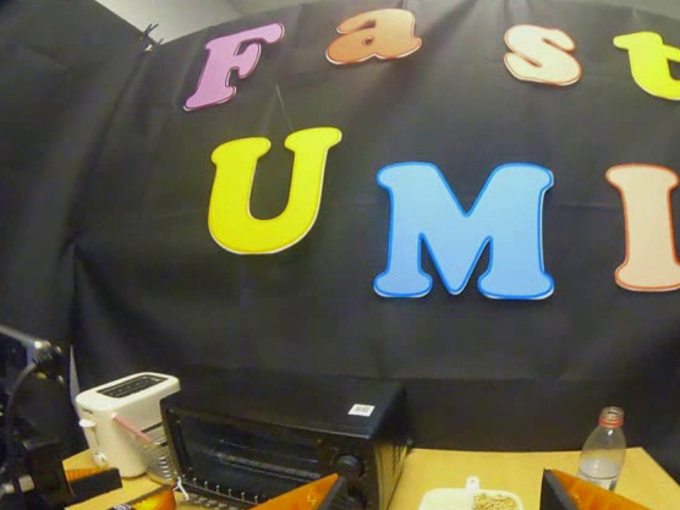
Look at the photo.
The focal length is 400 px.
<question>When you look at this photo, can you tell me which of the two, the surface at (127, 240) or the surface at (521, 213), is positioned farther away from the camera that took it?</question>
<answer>The surface at (127, 240).</answer>
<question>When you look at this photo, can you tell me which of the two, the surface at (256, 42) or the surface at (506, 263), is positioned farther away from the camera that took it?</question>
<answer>The surface at (256, 42).</answer>
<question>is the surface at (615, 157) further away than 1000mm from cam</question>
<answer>No.</answer>
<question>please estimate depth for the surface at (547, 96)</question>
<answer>~710mm.</answer>
